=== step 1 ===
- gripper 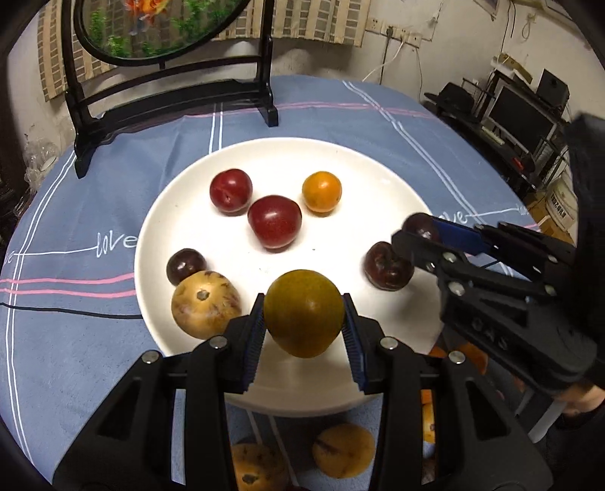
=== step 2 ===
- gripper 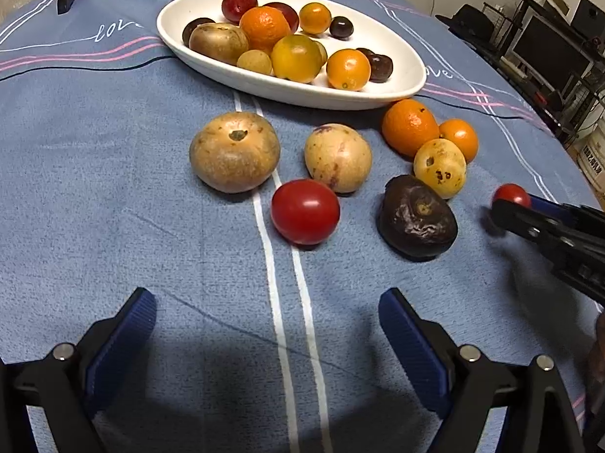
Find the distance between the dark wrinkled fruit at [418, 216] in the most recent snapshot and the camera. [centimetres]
13.7 cm
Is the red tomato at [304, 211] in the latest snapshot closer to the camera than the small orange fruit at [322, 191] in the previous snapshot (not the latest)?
yes
